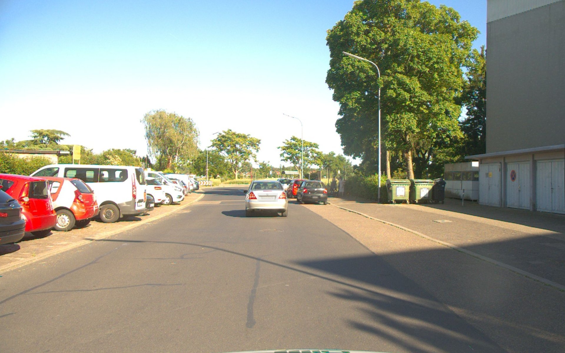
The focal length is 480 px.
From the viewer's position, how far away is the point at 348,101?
31.6m

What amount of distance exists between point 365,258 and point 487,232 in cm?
618

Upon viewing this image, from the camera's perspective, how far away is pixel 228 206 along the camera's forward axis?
2690 cm

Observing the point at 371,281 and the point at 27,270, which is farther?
the point at 27,270

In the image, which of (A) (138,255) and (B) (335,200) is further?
(B) (335,200)

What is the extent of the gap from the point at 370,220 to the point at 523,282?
11179 mm

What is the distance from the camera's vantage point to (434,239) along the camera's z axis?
12.8 meters

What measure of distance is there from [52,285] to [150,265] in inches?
67.3

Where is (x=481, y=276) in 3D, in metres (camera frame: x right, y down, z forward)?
(3.11, 1.57, 7.60)

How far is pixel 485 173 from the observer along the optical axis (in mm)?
27424

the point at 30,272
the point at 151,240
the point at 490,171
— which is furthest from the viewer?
the point at 490,171

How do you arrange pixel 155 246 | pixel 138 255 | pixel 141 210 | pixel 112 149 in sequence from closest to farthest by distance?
pixel 138 255
pixel 155 246
pixel 141 210
pixel 112 149

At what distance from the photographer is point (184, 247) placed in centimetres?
1053

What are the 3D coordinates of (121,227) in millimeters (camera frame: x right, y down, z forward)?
(-5399, 1672, 15479)

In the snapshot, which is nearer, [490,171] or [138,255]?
[138,255]

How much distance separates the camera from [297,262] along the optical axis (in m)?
8.74

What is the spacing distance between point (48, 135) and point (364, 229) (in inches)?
1594

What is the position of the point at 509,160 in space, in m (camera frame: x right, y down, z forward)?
(11.67, -0.64, 24.98)

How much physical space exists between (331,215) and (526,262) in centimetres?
1165

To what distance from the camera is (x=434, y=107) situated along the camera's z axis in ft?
98.7

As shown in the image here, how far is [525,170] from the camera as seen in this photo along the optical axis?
2349 cm

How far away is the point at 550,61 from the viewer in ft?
117

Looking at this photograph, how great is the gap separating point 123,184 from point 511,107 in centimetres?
3226
